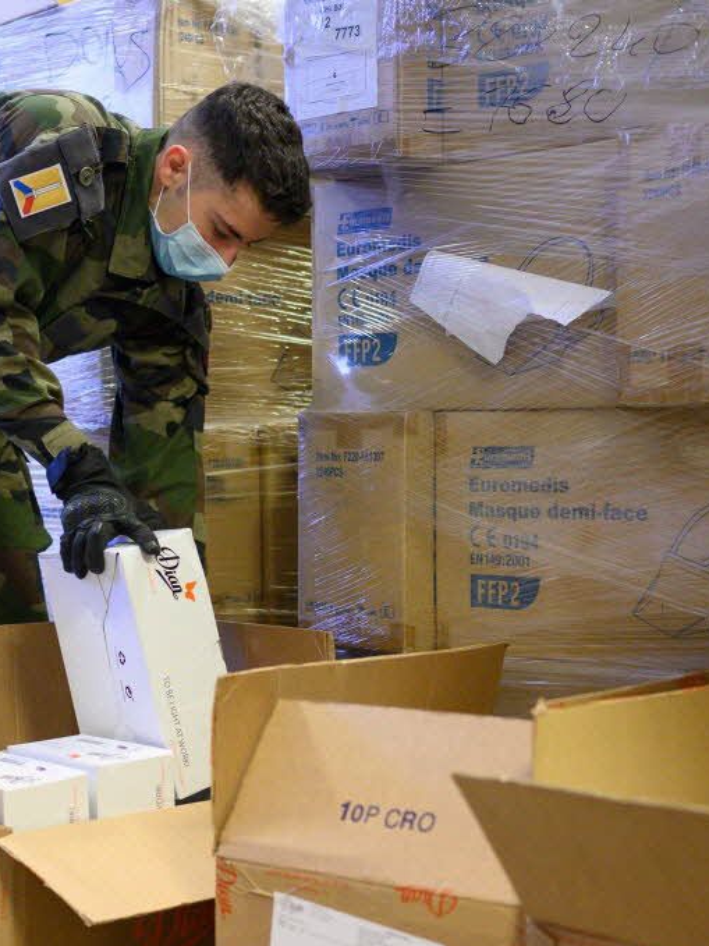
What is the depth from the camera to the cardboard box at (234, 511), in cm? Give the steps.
Opposite edges: (231, 428), (229, 618)
Real span across the view ≈ 29.9 cm
Apparent span = √((231 − 229)² + (618 − 428)²) = 190 px
Focal length ≈ 1630 px
Distance from the camera = focal length × real span / apparent span = 1630 × 29.9 / 190 = 256.5 cm
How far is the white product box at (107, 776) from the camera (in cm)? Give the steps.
Opposite edges: (7, 753), (169, 754)
Real span across the view ≈ 19.7 cm
Apparent span = √((169 − 7)² + (754 − 753)²) = 162 px
Distance from the camera = focal length × real span / apparent span = 1630 × 19.7 / 162 = 198.2 cm
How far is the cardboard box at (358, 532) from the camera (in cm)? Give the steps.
Opposite edges: (367, 413), (365, 651)
Real span across the view ≈ 33.4 cm
Apparent span = √((367 − 365)² + (651 − 413)²) = 238 px
Distance from the camera = focal length × real span / apparent span = 1630 × 33.4 / 238 = 228.7 cm
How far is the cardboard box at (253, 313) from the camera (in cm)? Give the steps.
Opposite edges: (265, 241), (265, 427)
Real span across the view ≈ 30.0 cm
Apparent span = 427 − 241 = 186 px
Distance from the camera = focal length × real span / apparent span = 1630 × 30.0 / 186 = 262.9 cm
